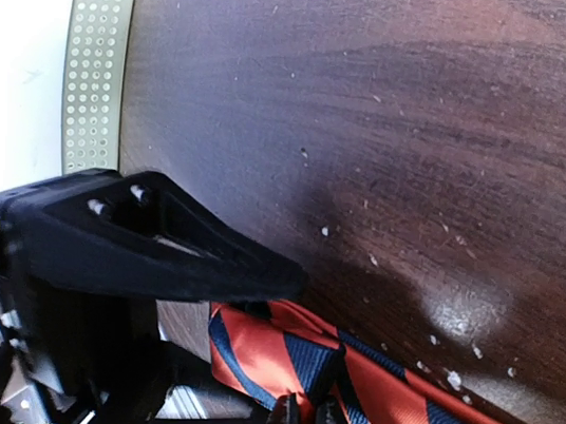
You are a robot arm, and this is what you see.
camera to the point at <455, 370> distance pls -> roughly 0.08 metres
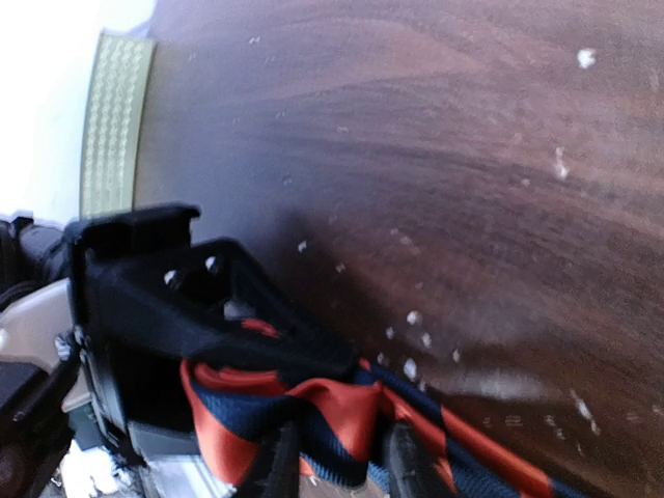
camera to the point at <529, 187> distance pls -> roughly 0.07 metres
